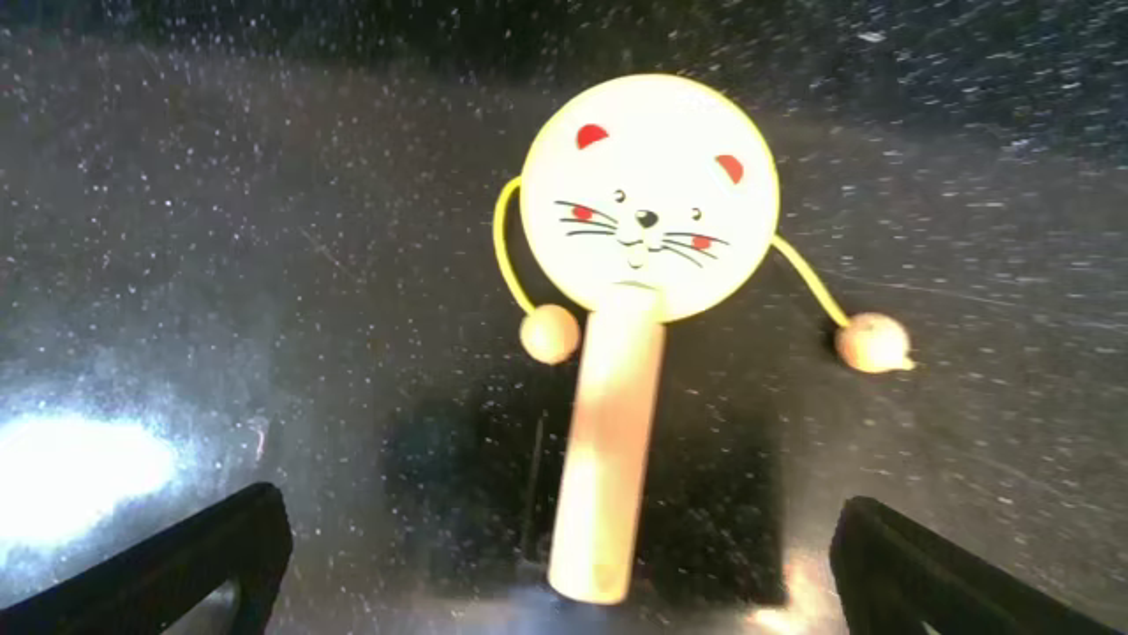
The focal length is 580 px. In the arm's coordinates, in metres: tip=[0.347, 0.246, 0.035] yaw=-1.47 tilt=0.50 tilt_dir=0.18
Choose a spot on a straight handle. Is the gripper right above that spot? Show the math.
Straight handle: at (607, 468)
Going straight down, the gripper lands at: (563, 493)
Gap right in the image ≈ 0.008 m
Gap up in the image ≈ 0.005 m
Image right, in the arm's axes = (cos(yaw), sin(yaw)) = (cos(-1.47), sin(-1.47)) = (0.101, -0.995)
Image up, in the arm's axes = (-sin(yaw), cos(yaw)) = (0.995, 0.101)
Move = gap right × image right + gap up × image up = 0.008 × (0.101, -0.995) + 0.005 × (0.995, 0.101) = (0.006, -0.007) m
Goal = tip + move = (0.347, 0.246) + (0.006, -0.007) = (0.353, 0.239) m
Length of the move = √(0.006² + (-0.007)²) = 0.009 m
Lined up (within 0.02 m)? 0.009 < 0.02, so yes
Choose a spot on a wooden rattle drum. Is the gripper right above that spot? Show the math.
Wooden rattle drum: at (647, 194)
Going straight down, the gripper lands at: (563, 493)
Gap right in the image ≈ 0.014 m
Gap up in the image ≈ 0.054 m
Image right, in the arm's axes = (cos(yaw), sin(yaw)) = (cos(-1.47), sin(-1.47)) = (0.101, -0.995)
Image up, in the arm's axes = (-sin(yaw), cos(yaw)) = (0.995, 0.101)
Move = gap right × image right + gap up × image up = 0.014 × (0.101, -0.995) + 0.054 × (0.995, 0.101) = (0.055, -0.008) m
Goal = tip + move = (0.347, 0.246) + (0.055, -0.008) = (0.402, 0.238) m
Length of the move = √(0.055² + (-0.008)²) = 0.056 m
Lined up (within 0.02 m)? 0.056 ≥ 0.02, so no
